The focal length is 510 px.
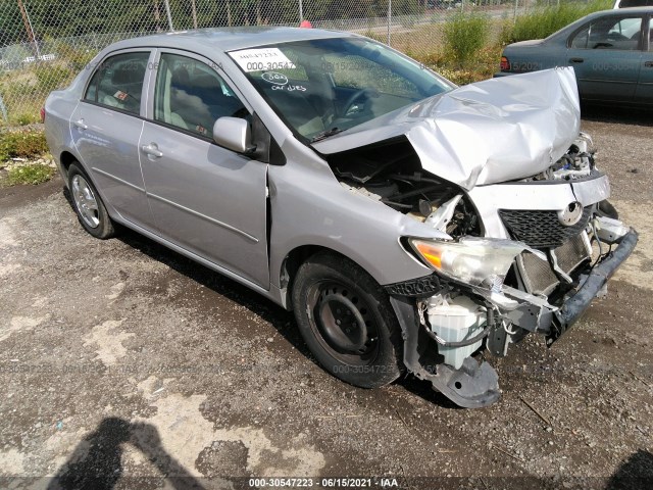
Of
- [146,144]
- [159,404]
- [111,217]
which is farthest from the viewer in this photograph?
[111,217]

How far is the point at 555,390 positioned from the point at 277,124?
2085mm

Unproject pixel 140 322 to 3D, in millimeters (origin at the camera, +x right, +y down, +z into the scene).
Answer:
(-1303, 539, 3590)

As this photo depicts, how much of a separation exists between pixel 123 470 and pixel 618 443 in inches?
92.9

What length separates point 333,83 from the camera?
3.36 meters

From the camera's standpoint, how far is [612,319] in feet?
10.8

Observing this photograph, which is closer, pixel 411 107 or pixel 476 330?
pixel 476 330

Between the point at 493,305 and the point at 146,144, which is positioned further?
the point at 146,144

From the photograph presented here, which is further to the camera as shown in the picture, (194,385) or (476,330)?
(194,385)

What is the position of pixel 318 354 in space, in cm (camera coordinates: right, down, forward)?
(-4, 63, 296)

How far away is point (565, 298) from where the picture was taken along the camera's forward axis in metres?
2.56

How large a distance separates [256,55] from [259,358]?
187 centimetres

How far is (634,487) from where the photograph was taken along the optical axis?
2.22 meters

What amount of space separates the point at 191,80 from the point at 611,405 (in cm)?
310

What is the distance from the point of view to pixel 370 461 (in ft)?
7.96

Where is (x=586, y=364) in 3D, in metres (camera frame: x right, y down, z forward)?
(1.48, 0.68, 2.92)

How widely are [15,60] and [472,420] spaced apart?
9785mm

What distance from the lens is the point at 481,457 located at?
2.40 m

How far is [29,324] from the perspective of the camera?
366 centimetres

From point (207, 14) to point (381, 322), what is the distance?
381 inches

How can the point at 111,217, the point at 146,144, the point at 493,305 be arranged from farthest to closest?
1. the point at 111,217
2. the point at 146,144
3. the point at 493,305

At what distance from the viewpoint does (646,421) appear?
8.34ft

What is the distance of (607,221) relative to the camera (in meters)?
3.13
